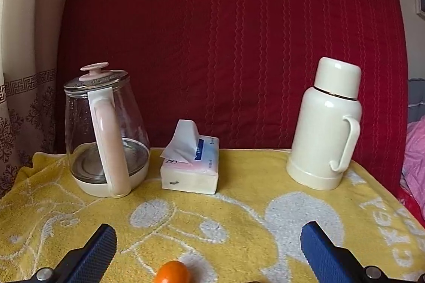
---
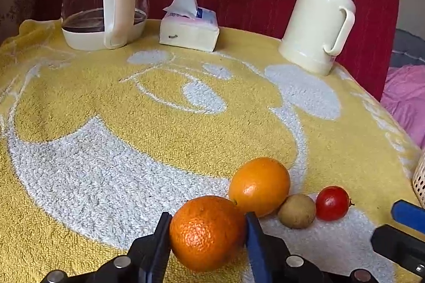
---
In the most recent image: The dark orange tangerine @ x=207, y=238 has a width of 3.6 centimeters.
